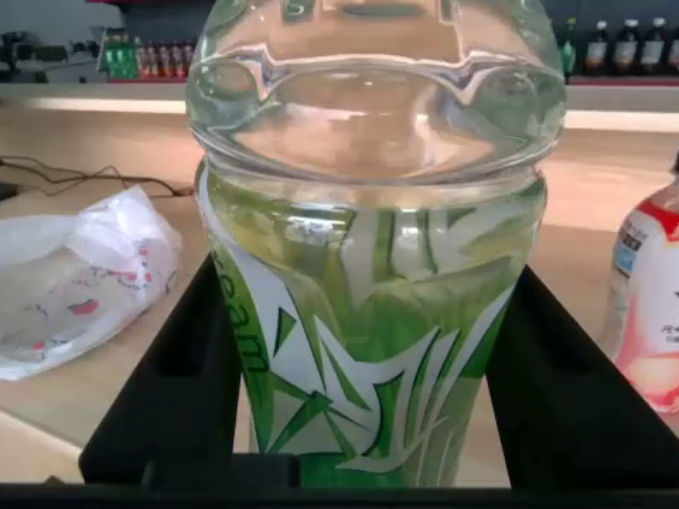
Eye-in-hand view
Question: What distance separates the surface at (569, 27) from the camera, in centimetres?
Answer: 177.9 centimetres

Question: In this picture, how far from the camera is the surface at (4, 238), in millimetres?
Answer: 557 millimetres

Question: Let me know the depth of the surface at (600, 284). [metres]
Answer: 0.476 metres

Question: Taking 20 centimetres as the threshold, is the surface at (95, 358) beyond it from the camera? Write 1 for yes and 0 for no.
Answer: 1

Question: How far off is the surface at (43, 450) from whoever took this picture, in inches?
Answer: 13.7 inches

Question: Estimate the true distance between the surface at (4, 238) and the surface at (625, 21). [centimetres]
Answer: 209.1 centimetres

